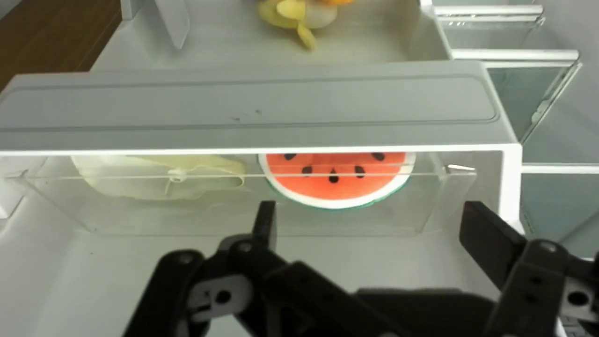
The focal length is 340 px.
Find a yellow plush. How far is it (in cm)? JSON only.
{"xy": [302, 15], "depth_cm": 52.5}
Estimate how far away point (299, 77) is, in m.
0.263
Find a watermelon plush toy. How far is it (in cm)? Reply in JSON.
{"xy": [329, 180], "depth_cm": 28.6}
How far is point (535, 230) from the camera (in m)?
0.998
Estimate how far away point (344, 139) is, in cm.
22.4
